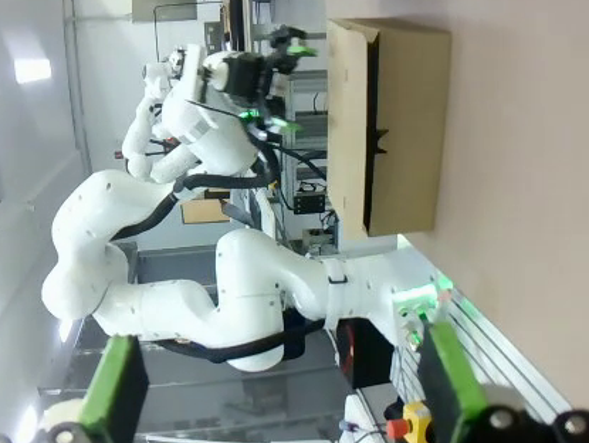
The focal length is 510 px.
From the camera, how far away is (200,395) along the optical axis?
4.88m

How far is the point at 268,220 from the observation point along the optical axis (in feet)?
8.06

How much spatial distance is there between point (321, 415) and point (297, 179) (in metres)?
2.92

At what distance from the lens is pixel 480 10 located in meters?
0.45

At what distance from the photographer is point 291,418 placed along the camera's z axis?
4.60 m

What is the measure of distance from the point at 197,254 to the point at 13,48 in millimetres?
3208

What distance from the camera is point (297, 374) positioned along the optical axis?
5.04m

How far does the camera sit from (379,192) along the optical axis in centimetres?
58.2

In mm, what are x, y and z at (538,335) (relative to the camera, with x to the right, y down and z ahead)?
(221, 103, 417)

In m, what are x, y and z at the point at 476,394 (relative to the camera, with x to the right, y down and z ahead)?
(0.042, 0.039, 0.107)

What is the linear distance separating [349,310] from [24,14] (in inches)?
164.87

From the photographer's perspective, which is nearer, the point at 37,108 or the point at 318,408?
the point at 37,108

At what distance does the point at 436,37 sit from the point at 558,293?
0.982 feet

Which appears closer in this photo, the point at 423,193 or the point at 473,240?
the point at 473,240

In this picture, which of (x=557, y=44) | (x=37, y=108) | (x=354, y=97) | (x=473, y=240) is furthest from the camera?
(x=37, y=108)

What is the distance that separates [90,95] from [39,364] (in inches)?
132.87

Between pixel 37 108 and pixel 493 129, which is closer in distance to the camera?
pixel 493 129

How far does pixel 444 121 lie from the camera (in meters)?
0.56

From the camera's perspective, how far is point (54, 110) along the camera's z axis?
4.67 metres

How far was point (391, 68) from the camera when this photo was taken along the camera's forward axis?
1.732 feet

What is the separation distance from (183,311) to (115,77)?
5550 millimetres

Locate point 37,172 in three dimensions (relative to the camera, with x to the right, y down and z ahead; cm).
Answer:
(-224.5, -42.0, 405.7)

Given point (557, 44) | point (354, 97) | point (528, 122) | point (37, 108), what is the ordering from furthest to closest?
1. point (37, 108)
2. point (354, 97)
3. point (528, 122)
4. point (557, 44)
